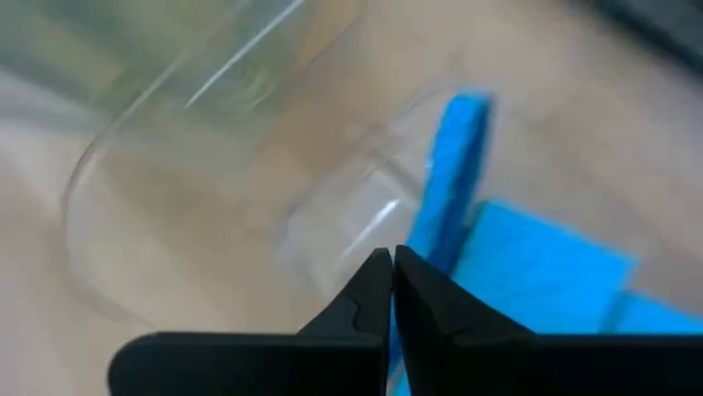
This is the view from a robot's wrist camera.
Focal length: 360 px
The camera sees point (539, 150) at a depth of 6.7 inches.
Measured from the camera, point (259, 191) is 7.9 inches away.
The distance from the camera to point (478, 31) is 7.3 inches.
In this image, the depth of point (260, 21) is roughly 8.5 inches.
Point (672, 19) is at a depth of 6.4 inches.
The picture puts point (623, 316) at a depth of 5.4 inches.
Point (175, 33) appears at a camera distance of 9.1 inches.
Taking depth into account, point (623, 316) and point (259, 191) are 7.0 inches apart.
